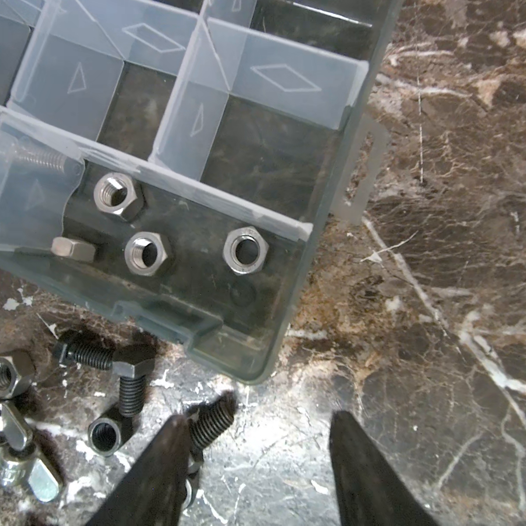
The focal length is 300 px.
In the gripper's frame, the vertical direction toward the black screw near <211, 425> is down.
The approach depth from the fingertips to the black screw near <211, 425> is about 4.5 cm.
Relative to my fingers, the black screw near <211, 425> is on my left.
